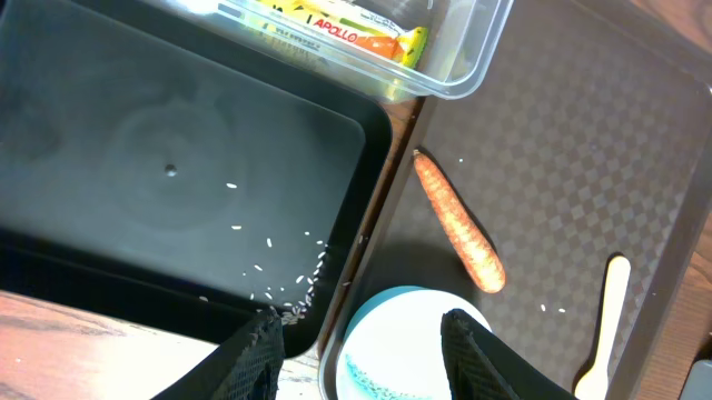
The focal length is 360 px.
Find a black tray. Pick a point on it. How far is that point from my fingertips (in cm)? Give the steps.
Where the fingertips would meet: pixel (355, 328), depth: about 9.5 cm
Black tray: pixel (154, 115), depth: about 24.8 cm
Forward = object depth - fingertip depth = 24.8 - 9.5 = 15.3 cm
Right of the fingertips: about -14.1 cm
Down from the fingertips: about -9.3 cm
Straight-line distance = sqrt(forward^2 + right^2 + down^2) = sqrt(15.3^2 + (-14.1)^2 + (-9.3)^2) = 22.8 cm
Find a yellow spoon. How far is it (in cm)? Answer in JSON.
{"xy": [616, 285], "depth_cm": 33.2}
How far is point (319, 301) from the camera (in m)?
0.278
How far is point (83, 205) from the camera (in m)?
0.245
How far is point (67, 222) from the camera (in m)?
0.244
